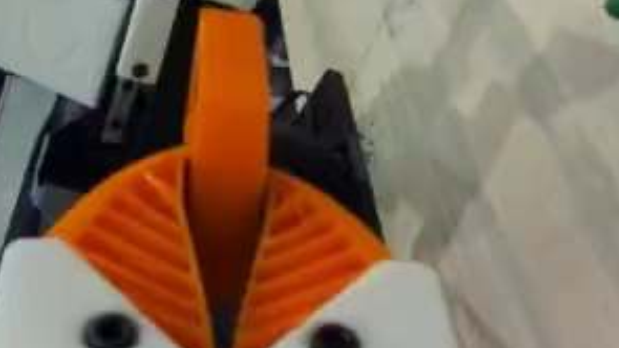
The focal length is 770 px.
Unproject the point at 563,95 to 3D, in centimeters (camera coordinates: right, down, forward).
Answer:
(11.5, -3.7, 37.3)

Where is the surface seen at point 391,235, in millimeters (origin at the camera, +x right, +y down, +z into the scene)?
(48, 37, 478)

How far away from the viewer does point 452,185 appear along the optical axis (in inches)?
17.09

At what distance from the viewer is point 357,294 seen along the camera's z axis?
15.5 centimetres

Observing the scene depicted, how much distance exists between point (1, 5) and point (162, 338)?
28.6 cm

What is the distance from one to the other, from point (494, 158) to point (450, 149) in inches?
1.57

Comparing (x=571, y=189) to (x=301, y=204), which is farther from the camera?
(x=571, y=189)

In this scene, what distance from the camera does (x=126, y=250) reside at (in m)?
0.16

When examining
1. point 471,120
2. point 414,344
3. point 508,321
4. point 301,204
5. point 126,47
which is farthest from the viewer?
point 471,120

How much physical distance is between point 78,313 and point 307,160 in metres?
0.38

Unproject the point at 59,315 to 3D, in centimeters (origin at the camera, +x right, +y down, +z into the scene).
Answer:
(-4.6, 2.7, 14.0)

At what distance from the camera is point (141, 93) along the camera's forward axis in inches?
14.16

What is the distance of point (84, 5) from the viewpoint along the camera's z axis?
14.26 inches

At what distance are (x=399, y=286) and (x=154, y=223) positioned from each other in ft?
0.18

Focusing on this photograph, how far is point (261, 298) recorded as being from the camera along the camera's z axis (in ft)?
0.52

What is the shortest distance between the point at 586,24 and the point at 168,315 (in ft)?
0.94

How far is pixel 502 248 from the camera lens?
1.266 feet

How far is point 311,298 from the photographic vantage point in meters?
0.16

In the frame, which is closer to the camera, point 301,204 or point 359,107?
point 301,204

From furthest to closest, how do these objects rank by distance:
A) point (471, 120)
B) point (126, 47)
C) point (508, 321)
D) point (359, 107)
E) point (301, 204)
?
point (359, 107)
point (471, 120)
point (508, 321)
point (126, 47)
point (301, 204)

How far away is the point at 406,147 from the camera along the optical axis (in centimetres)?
48.7

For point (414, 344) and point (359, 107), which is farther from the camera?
point (359, 107)

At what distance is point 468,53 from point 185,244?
1.043 ft
